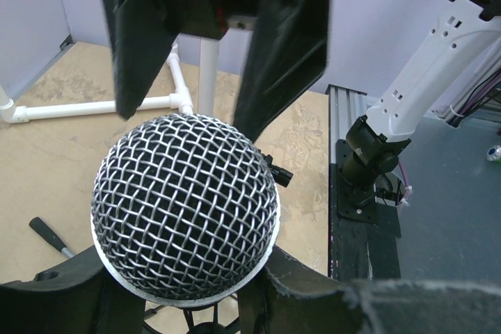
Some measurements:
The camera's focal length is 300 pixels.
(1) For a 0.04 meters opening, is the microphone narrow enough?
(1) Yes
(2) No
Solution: 2
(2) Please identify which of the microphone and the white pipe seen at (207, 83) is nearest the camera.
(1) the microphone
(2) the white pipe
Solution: 1
